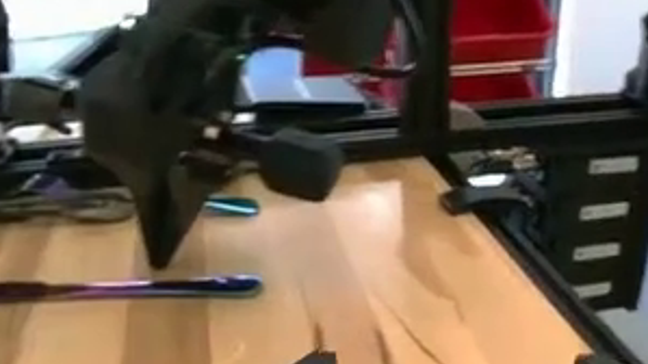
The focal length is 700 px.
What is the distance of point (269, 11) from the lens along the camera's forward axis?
14.09 inches

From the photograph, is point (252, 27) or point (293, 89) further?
point (293, 89)

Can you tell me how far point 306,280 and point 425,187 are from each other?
0.16m

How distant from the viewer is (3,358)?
1.160 feet

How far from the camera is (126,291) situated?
410 mm

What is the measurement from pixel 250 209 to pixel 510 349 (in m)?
0.23

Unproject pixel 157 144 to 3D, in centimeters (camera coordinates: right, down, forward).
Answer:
(-7.8, -1.7, 34.1)

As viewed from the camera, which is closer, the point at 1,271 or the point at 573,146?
the point at 1,271

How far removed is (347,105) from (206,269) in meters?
0.27

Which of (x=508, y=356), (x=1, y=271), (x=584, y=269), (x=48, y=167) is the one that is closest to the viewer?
(x=508, y=356)

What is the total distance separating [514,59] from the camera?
2.40 meters

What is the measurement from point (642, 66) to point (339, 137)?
28.3cm

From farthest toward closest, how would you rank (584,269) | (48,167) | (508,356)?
(584,269)
(48,167)
(508,356)

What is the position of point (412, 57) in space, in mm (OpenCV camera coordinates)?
(71, -96, 561)

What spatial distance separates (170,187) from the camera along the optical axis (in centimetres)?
40.5

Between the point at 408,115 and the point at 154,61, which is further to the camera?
the point at 408,115

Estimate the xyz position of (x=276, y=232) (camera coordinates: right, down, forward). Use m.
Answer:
(-0.031, 0.035, 0.473)

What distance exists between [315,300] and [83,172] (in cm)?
25.0

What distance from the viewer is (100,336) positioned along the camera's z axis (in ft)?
1.20

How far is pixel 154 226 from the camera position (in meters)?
0.42

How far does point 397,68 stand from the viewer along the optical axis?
55.6cm

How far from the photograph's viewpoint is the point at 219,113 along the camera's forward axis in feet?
1.25

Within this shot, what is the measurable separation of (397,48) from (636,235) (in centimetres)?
28.7
